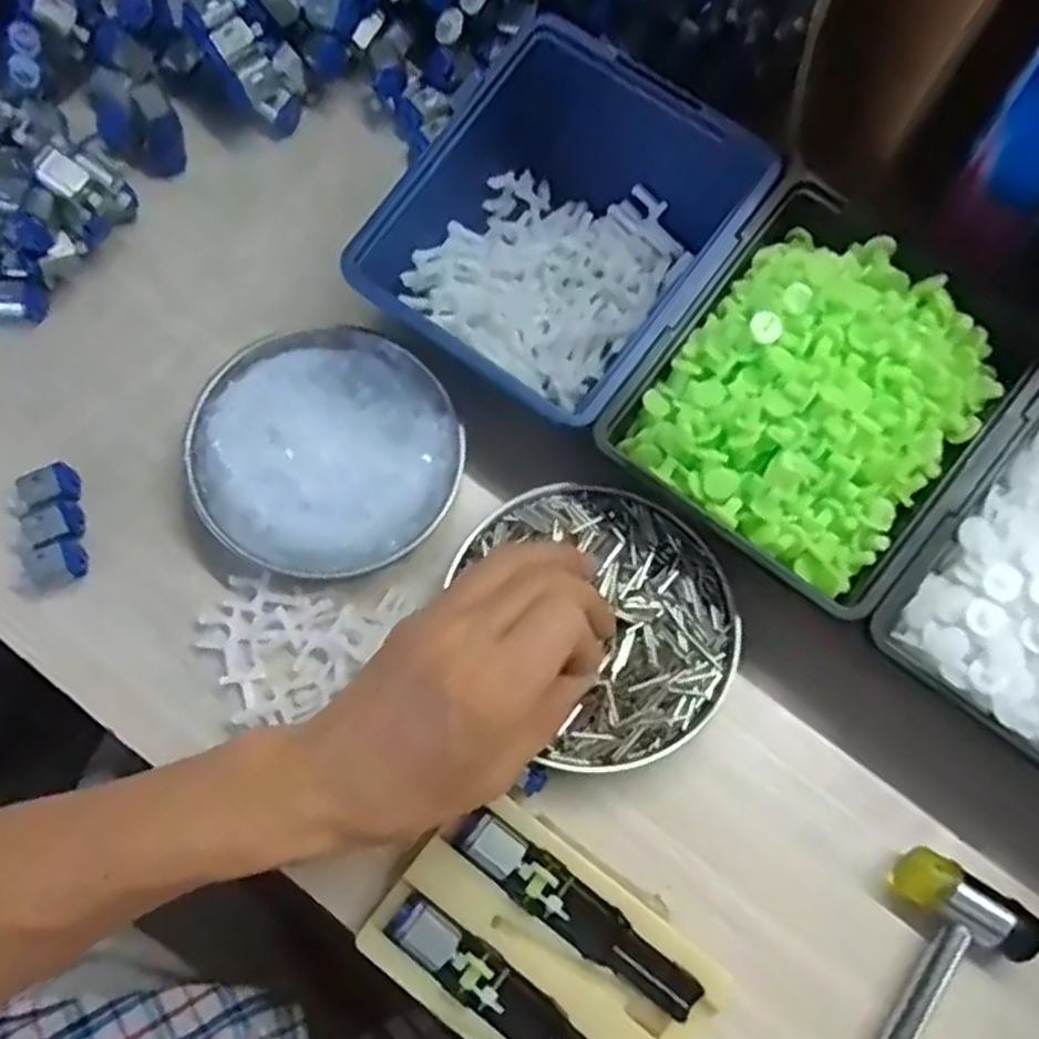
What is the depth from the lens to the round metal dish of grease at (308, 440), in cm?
42.4
